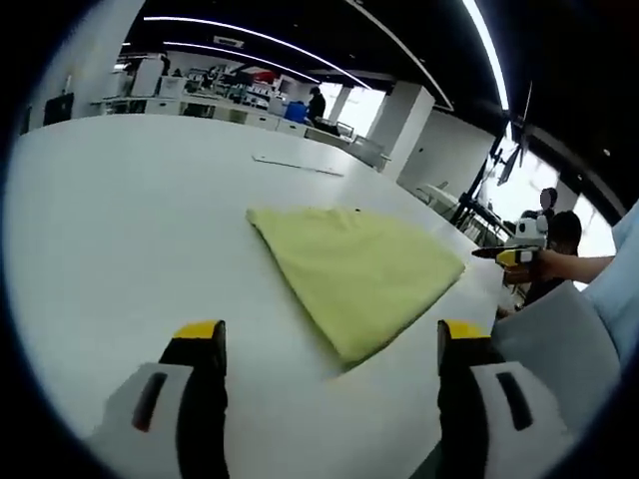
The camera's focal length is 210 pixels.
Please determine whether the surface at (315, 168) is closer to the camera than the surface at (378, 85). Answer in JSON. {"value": true}
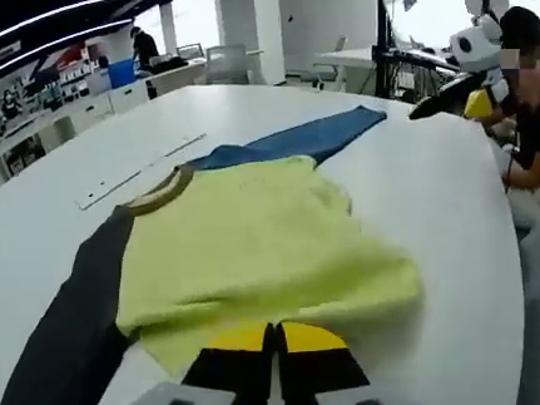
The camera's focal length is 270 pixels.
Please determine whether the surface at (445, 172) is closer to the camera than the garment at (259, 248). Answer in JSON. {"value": false}
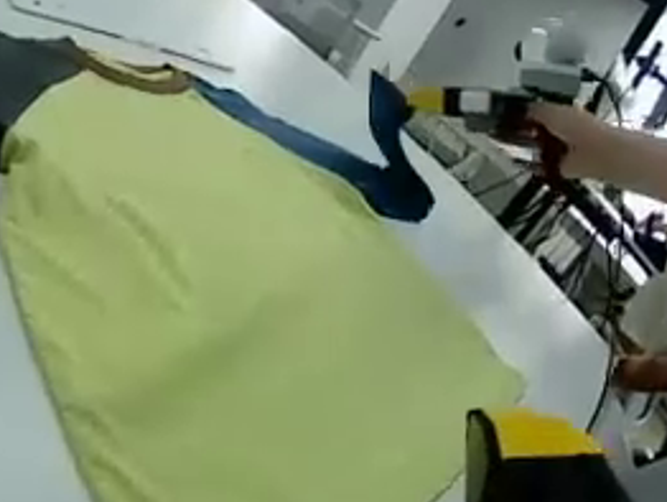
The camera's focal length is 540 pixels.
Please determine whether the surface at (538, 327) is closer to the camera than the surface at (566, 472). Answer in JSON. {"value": false}
